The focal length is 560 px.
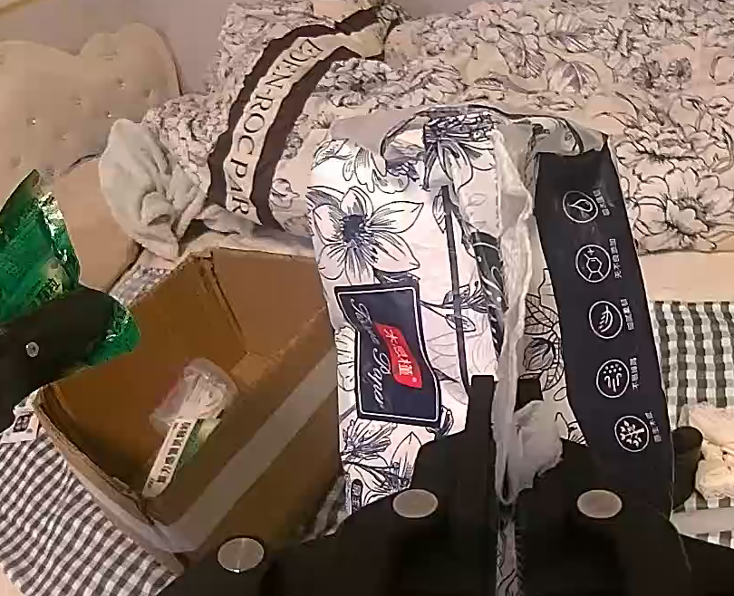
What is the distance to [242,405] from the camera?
0.383 metres

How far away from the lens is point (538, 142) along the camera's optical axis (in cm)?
14.0

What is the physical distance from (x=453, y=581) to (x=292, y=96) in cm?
79.0

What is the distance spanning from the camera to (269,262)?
553 mm

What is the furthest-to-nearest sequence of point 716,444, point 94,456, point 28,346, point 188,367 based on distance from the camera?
point 188,367, point 94,456, point 716,444, point 28,346

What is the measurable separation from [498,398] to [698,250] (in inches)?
24.43

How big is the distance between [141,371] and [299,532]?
23.9 centimetres

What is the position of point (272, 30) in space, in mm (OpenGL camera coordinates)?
(-185, 454, -890)

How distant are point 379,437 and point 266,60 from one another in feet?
2.637

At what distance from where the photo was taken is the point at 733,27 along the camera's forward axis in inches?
25.36

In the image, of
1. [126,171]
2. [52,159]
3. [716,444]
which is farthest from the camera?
[52,159]

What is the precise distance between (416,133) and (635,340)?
7.9 cm

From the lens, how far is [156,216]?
3.074 ft

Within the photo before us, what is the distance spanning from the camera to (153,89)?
1.758 m

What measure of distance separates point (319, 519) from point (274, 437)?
10.0 cm

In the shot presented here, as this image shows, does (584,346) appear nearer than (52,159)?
Yes

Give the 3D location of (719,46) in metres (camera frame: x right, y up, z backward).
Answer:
(0.504, 0.372, -0.641)

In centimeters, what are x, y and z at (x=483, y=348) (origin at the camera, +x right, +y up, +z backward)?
(2.7, -1.2, -12.9)

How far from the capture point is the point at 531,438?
4.74 inches

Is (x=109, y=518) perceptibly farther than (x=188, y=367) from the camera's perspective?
No

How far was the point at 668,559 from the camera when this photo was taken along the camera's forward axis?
0.216 ft

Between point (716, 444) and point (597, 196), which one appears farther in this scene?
point (716, 444)

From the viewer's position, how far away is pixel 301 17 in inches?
36.61
